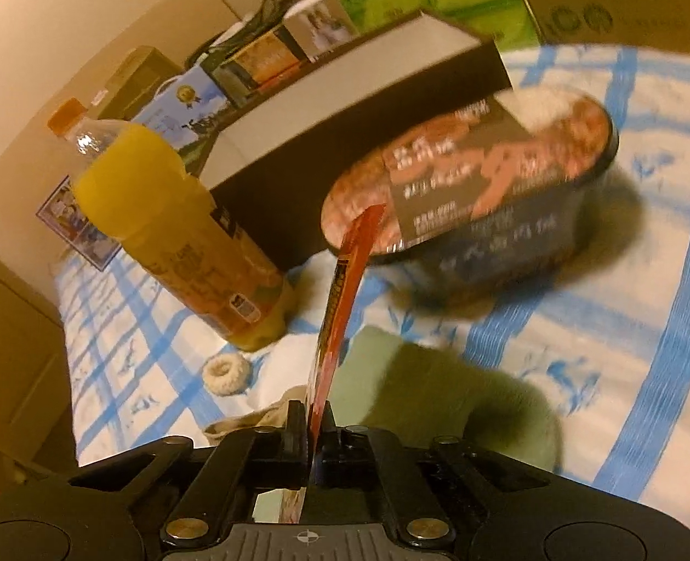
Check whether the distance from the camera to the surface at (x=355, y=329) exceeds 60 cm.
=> No
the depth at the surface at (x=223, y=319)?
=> Approx. 34.9 cm
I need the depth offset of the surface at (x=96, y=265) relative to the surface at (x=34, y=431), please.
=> Approx. -68.2 cm
